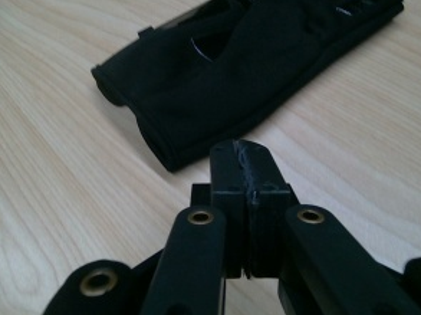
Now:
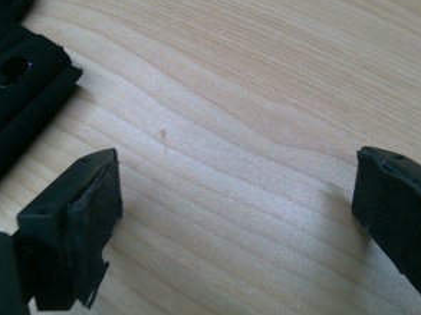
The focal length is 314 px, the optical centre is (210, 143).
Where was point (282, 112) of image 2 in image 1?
[389, 185]
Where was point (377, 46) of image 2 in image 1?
out of view
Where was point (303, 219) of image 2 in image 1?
hidden
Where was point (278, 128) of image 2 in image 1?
[385, 198]
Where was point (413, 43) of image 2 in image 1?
out of view
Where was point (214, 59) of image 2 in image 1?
[330, 128]
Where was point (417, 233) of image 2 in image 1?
on the gripper
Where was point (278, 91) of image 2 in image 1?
[386, 164]
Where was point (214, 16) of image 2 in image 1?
[330, 88]
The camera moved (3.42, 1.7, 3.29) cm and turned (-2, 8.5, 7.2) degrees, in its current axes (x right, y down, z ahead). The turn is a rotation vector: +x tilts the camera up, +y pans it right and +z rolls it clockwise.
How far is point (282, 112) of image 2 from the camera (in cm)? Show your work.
Match in image 1: (389, 185)
Lens distortion: small
Corrected for the turn = (389, 185) rotated by (2, -8.5, -7.2) degrees = (334, 153)
Shift in x = 334 - 282 = 52 px
Pixels from centre = 334 - 210 = 124 px
Depth = (focal length * move right - pixels from centre * move ahead) / shift = (314 * 3.42 - 124 * 3.29) / 52 = (1073.88 - 407.96) / 52 = 665.92 / 52 = 12.8 cm
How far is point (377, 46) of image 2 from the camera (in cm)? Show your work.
Match in image 1: out of view, so can't triangulate
Depth by eye ≈ 14.2 cm
